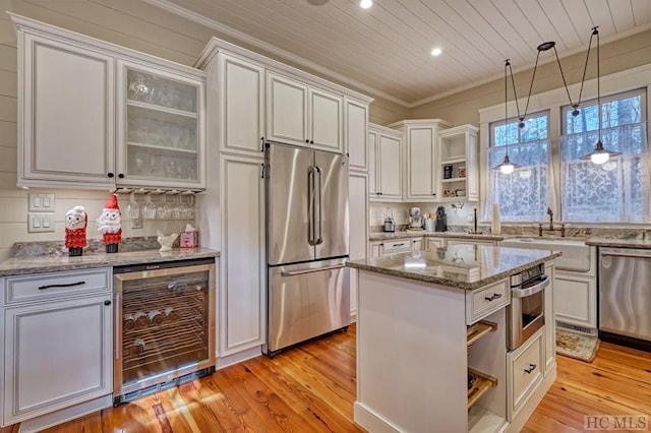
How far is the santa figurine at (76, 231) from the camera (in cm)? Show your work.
Edges: (76, 205), (75, 256)
Physical size ~ 35.6 cm
Apparent size = sqrt((76 - 75)**2 + (256 - 205)**2) = 51 px
Focal length ~ 310 px
Depth = focal length * physical size / apparent size = 310 * 35.6 / 51 = 216.4 cm
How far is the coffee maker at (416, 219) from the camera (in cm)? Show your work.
Edges: (417, 207), (417, 229)
Physical size ~ 35.8 cm
Apparent size = 229 - 207 = 22 px
Depth = focal length * physical size / apparent size = 310 * 35.8 / 22 = 504.5 cm
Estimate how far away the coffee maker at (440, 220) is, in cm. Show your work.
Edges: (441, 205), (441, 232)
Physical size ~ 41.3 cm
Apparent size = 232 - 205 = 27 px
Depth = focal length * physical size / apparent size = 310 * 41.3 / 27 = 474.2 cm
